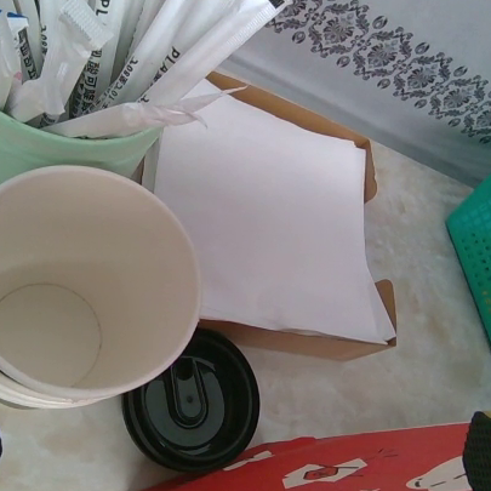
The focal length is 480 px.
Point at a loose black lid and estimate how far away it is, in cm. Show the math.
Pixel: (192, 399)
Endpoints: (146, 455), (249, 364)
Size in the image = √((249 − 146)² + (455 − 364)²) = 137 px
Physical size ≈ 9.0 cm
Distance from the camera = focal length × physical size / size in the image = 480 × 9.0 / 137 = 31.5 cm
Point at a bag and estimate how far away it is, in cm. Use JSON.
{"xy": [394, 484], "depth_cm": 17.3}
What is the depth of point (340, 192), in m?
0.431
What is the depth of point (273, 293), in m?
0.351
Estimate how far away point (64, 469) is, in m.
0.283
